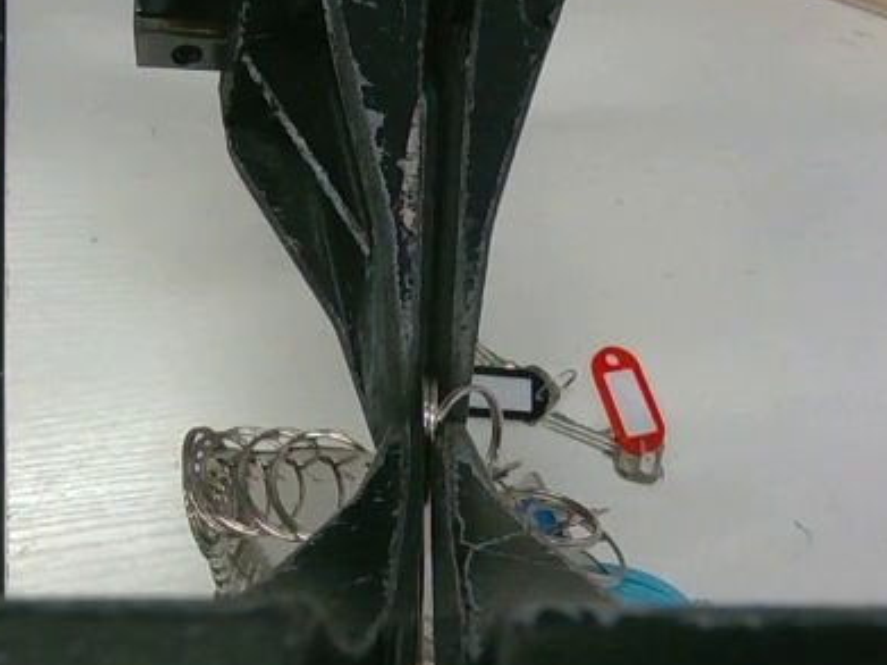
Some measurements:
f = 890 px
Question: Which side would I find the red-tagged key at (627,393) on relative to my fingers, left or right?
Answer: Right.

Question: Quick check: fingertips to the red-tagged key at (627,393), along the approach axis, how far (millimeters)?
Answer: 135 mm.

